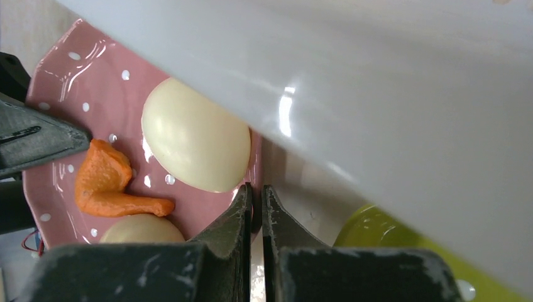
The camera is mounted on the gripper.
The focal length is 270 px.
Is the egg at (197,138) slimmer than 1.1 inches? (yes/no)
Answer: no
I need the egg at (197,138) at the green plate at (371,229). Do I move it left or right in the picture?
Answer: right
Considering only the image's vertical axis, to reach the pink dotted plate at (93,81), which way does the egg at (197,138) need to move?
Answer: up
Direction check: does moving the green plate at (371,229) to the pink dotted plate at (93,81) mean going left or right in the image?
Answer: left
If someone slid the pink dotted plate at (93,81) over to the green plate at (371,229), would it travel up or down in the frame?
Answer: down
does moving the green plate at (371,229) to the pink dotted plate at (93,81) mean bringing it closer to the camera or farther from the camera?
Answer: farther
